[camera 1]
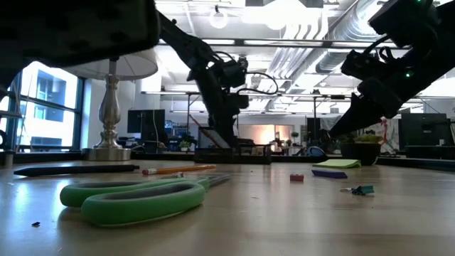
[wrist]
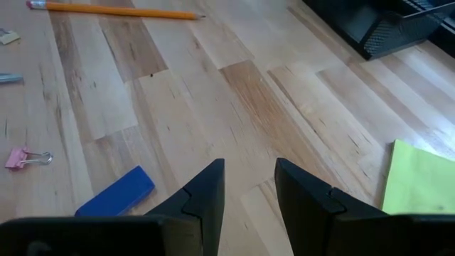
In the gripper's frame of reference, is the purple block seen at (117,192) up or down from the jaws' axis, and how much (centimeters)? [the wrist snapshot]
3.6 centimeters down
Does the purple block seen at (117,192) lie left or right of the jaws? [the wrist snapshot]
Left
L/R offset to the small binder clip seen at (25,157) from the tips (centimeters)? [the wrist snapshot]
15.5 centimeters to the left
